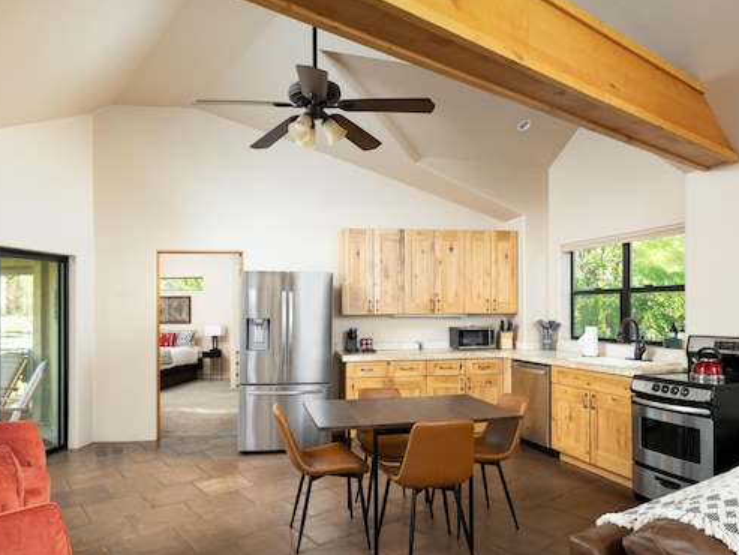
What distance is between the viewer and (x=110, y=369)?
498 centimetres

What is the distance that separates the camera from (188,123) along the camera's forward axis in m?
5.29

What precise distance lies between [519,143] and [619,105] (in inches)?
112

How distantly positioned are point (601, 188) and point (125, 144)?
15.8 ft

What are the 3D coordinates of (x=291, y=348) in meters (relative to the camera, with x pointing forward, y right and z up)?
(4.80, -0.77, -0.70)

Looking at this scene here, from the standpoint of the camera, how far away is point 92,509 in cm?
333

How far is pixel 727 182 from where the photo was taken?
352 cm

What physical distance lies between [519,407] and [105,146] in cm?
465

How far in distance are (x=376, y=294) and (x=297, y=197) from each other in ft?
4.61

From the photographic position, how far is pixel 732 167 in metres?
3.48

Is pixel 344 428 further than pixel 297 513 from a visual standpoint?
No

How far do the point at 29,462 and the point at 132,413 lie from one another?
2.20 metres

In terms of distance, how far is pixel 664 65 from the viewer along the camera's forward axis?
2754 mm

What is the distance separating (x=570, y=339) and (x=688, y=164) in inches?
95.8

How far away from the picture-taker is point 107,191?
5013mm

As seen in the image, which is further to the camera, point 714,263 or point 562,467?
point 562,467

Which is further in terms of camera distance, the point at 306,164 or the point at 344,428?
the point at 306,164

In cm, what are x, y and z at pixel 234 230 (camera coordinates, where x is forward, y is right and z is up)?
(538, -149, 52)

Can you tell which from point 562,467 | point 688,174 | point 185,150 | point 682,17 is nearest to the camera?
point 682,17

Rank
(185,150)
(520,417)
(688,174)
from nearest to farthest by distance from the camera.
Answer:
1. (520,417)
2. (688,174)
3. (185,150)

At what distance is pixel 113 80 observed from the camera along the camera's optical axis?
169 inches

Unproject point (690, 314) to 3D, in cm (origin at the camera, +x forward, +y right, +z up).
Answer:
(374, 231, -27)

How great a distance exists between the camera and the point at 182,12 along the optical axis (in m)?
3.54
